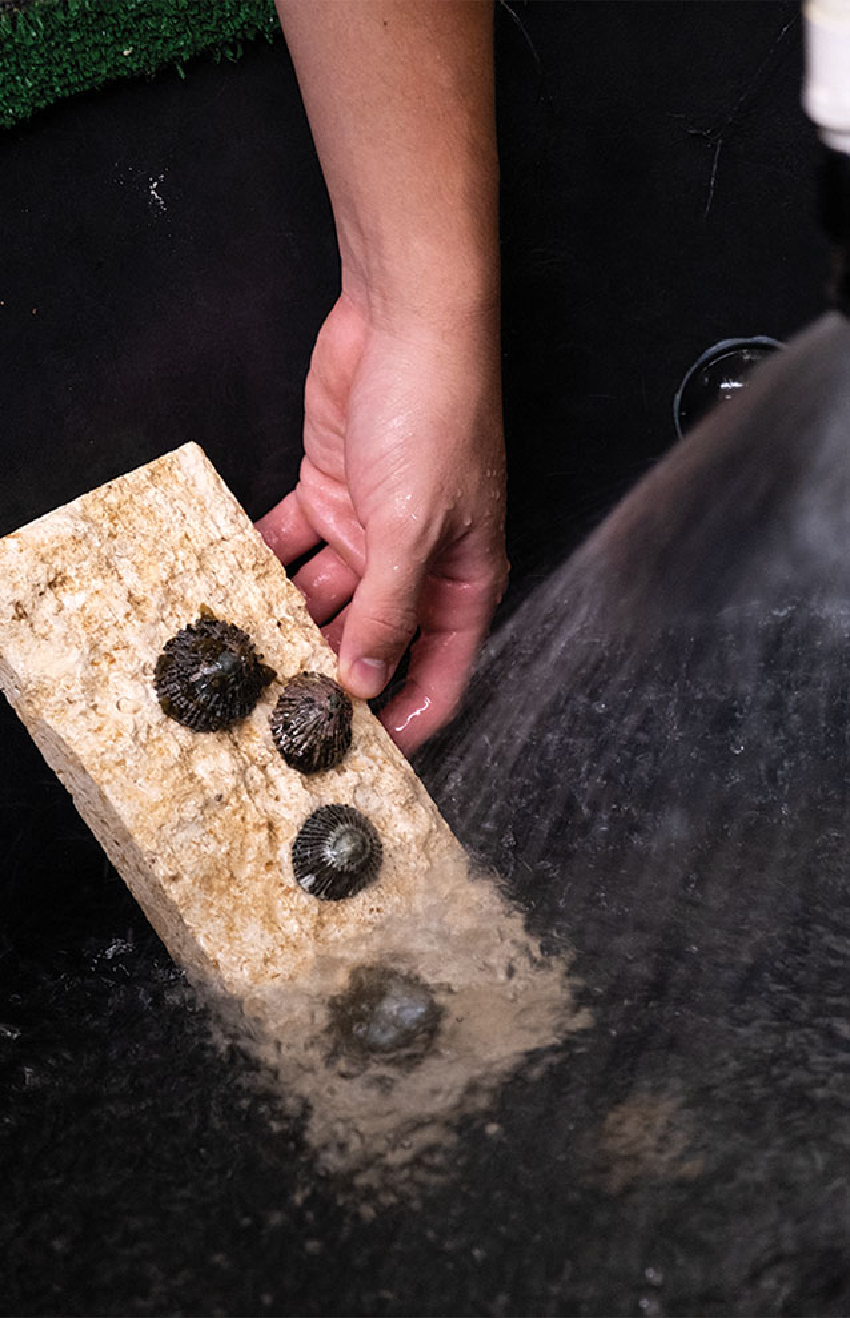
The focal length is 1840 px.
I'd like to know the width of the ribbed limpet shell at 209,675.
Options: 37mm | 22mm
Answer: 37mm
